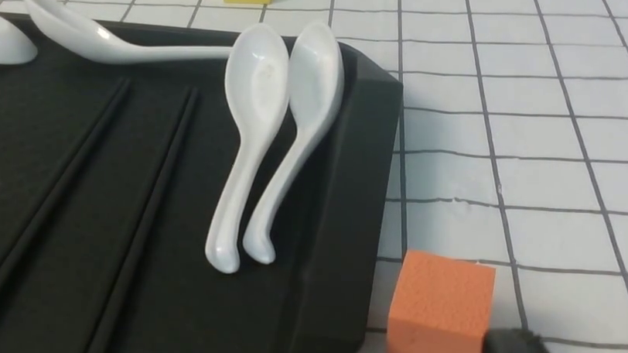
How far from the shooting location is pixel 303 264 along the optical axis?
31.2 centimetres

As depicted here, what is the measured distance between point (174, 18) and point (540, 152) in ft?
0.93

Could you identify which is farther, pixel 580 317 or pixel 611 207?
pixel 611 207

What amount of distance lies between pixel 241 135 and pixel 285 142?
3.2 cm

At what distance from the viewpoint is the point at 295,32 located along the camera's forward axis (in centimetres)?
49.9

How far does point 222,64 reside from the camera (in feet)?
1.45

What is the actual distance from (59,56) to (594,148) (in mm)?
338

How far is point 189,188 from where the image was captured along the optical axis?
363 millimetres

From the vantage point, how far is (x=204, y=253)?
0.33 meters

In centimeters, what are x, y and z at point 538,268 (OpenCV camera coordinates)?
(10.4, 4.3, 32.5)

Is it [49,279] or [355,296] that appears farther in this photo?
[49,279]

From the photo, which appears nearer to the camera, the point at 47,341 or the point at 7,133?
the point at 47,341

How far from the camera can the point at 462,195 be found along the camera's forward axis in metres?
0.36

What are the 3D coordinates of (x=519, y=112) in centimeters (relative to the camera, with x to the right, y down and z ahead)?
(12.2, -3.8, 42.1)

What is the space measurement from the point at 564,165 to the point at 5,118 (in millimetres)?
321

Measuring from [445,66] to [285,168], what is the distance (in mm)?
173

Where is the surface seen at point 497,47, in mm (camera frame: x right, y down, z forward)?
(123, -86, 476)

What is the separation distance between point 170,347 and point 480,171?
0.627ft

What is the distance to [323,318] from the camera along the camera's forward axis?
26.2cm

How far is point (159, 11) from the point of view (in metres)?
0.53

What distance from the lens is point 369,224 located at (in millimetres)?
301

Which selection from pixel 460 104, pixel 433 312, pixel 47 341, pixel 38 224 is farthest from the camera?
pixel 460 104

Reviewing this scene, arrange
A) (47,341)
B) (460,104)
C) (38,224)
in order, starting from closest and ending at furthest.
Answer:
(47,341) → (38,224) → (460,104)
